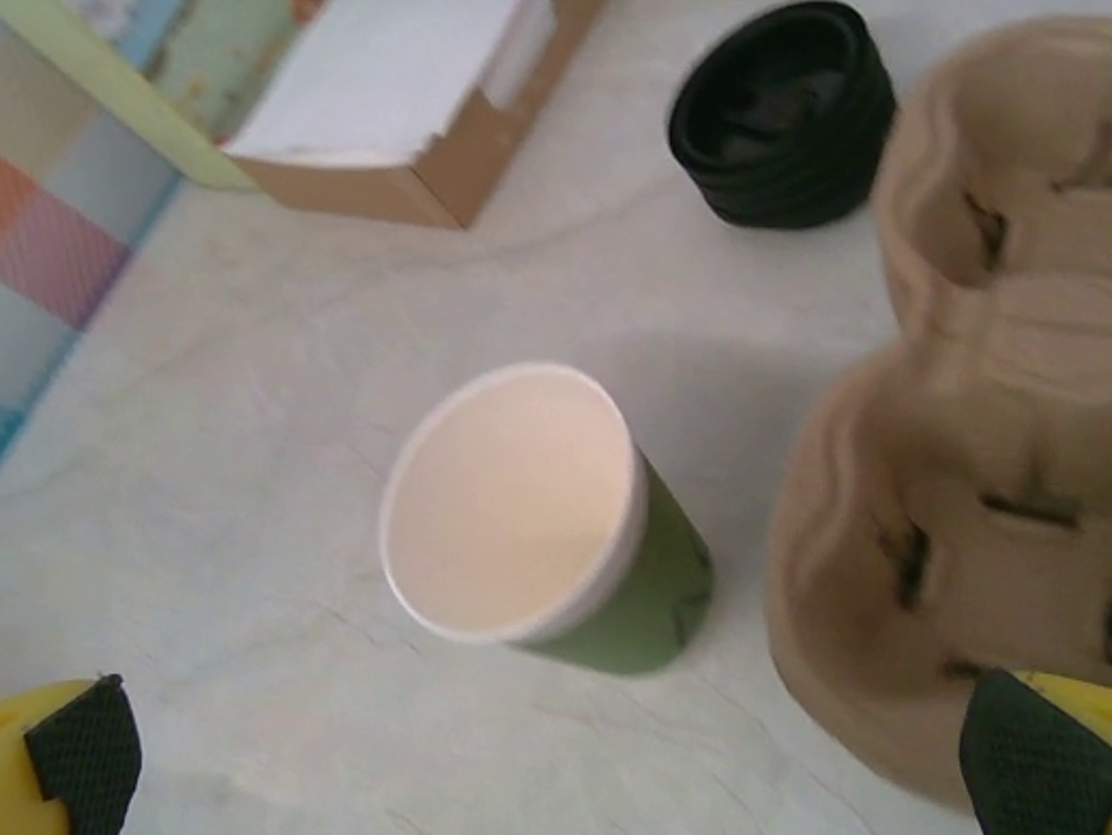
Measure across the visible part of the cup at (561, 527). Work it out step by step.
Actual span ~ 8.0 cm
Edges: (417, 620), (652, 469)
Apparent span = sqrt((652 - 417)**2 + (620 - 469)**2) = 279 px
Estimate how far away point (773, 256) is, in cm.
37.8
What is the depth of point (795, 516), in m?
0.202
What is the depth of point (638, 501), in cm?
23.4
